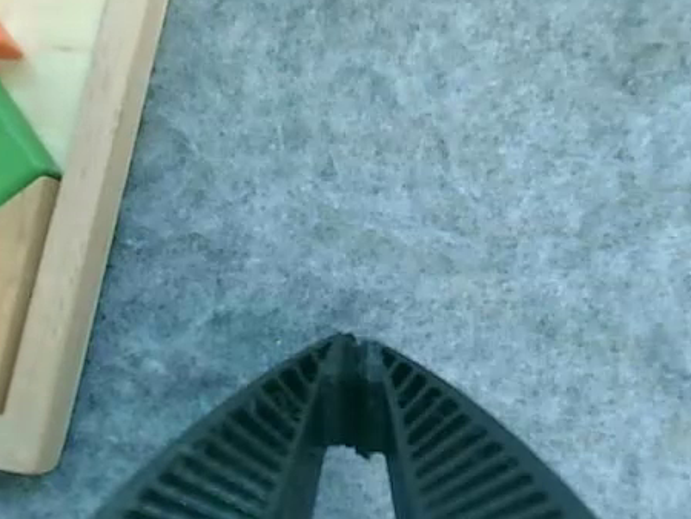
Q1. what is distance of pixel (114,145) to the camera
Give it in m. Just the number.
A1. 0.149

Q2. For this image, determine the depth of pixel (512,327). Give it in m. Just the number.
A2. 0.139

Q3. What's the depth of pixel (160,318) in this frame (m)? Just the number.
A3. 0.150

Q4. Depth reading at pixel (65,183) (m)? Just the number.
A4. 0.148

